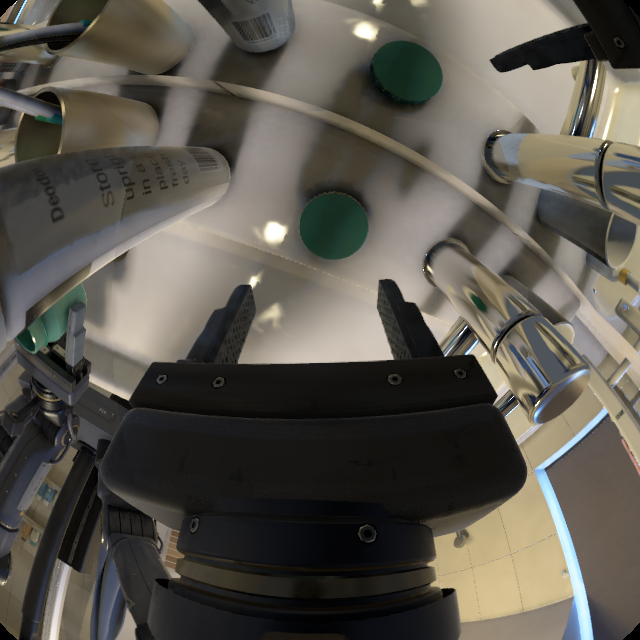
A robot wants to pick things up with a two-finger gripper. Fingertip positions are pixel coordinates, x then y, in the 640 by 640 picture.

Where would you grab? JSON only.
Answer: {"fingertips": [[288, 233], [377, 216]]}

